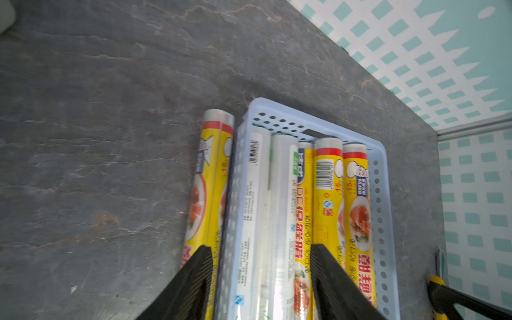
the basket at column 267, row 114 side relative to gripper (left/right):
right
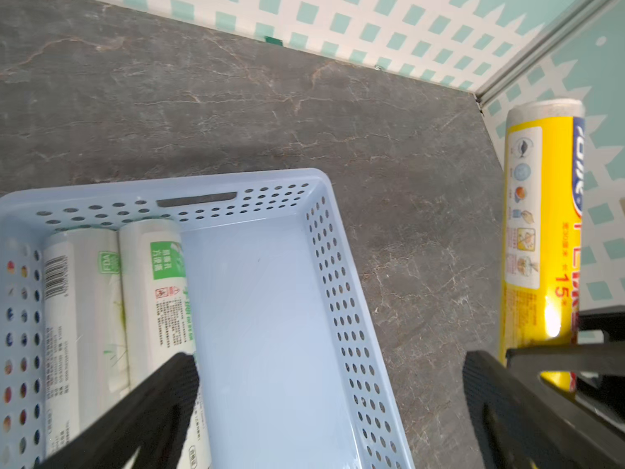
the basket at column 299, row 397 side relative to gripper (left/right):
left
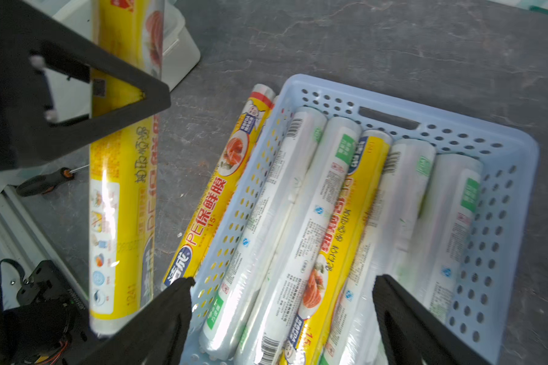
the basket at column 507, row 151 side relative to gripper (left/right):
right
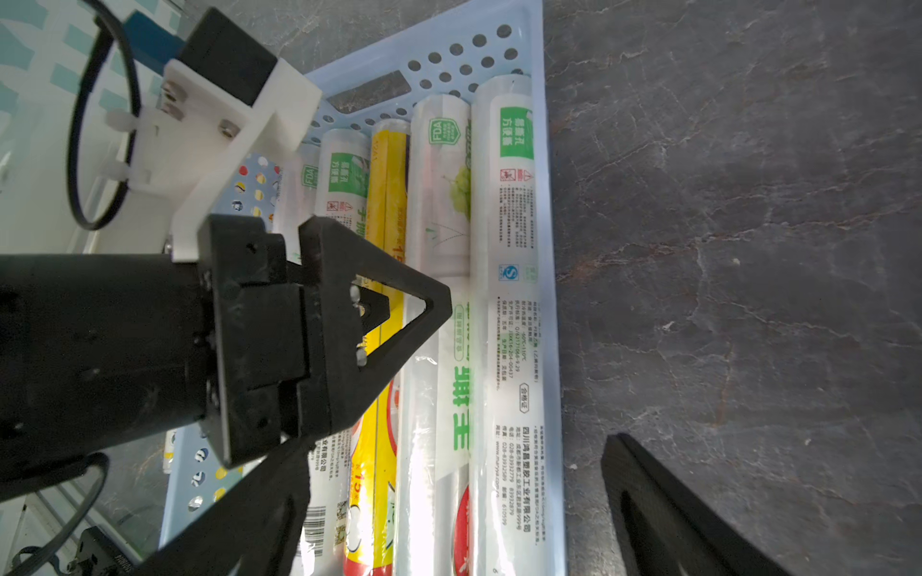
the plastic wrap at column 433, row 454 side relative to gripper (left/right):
left
